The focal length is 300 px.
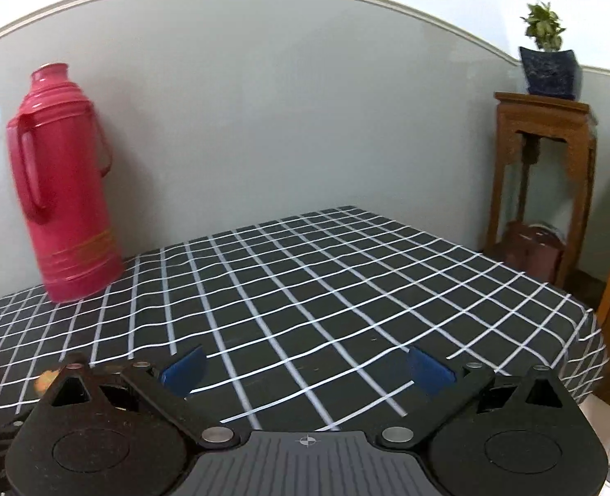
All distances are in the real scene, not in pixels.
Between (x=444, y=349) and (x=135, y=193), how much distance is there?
527 millimetres

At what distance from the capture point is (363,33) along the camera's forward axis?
58.7cm

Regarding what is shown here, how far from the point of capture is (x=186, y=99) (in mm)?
481

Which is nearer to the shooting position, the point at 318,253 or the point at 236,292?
the point at 236,292

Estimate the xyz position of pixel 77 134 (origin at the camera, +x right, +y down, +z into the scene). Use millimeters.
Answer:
(-312, -163, 316)

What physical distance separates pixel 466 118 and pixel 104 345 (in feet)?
3.408

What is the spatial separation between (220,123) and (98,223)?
0.930ft

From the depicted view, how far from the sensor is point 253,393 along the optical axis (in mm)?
210

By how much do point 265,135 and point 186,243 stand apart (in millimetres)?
255

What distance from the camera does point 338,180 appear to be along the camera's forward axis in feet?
2.196

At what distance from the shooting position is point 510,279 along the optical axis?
1.081ft

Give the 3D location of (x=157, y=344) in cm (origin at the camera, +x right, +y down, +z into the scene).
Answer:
(-14.6, 9.2, 26.7)

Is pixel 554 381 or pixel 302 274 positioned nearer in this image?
pixel 554 381

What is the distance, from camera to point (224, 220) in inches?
22.72

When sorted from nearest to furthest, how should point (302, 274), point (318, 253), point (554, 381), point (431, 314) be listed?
point (554, 381)
point (431, 314)
point (302, 274)
point (318, 253)

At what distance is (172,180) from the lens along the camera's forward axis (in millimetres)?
512

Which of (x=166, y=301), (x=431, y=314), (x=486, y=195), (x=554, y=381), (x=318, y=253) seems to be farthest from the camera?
(x=486, y=195)

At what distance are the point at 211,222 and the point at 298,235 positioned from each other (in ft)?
0.573

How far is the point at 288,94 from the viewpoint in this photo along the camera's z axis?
1.850 feet

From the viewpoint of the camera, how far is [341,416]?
184mm

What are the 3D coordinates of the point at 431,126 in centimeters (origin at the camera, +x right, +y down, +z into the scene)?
(34.5, -34.0, 75.2)

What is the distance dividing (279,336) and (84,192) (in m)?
0.336

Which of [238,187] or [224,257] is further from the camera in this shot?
[238,187]
